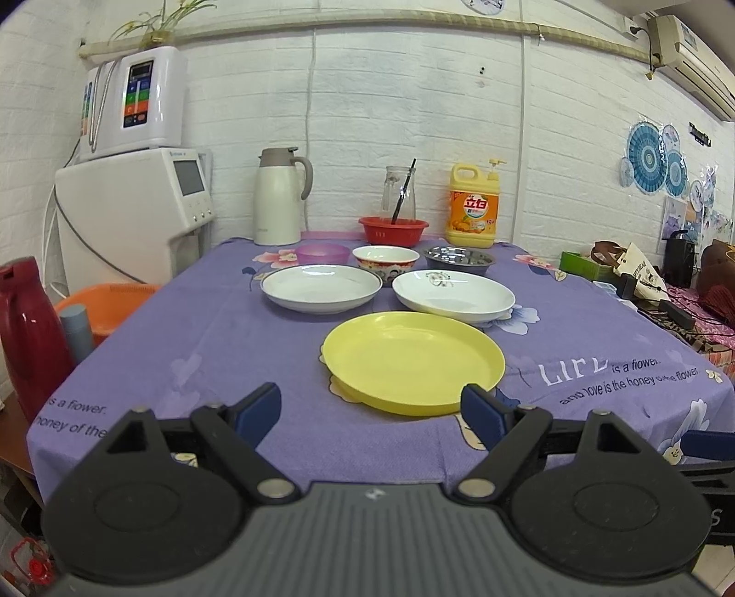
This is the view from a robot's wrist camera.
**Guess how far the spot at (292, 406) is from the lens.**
0.272 m

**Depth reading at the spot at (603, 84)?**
0.875 m

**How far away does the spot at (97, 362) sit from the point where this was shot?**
0.282 m

